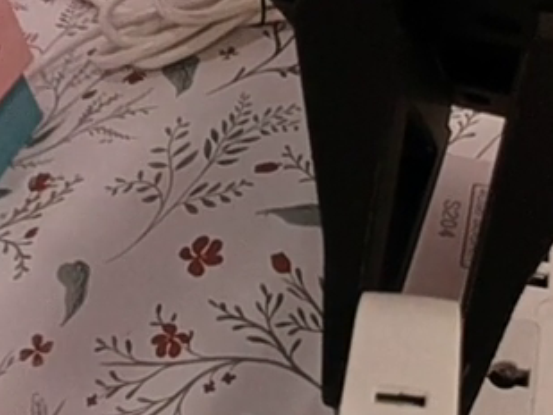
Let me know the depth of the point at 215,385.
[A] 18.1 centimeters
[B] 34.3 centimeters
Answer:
[A]
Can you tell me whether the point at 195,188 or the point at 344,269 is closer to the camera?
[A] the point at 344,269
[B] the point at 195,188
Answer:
[A]
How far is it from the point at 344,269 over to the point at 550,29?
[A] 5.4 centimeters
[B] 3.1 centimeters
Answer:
[A]
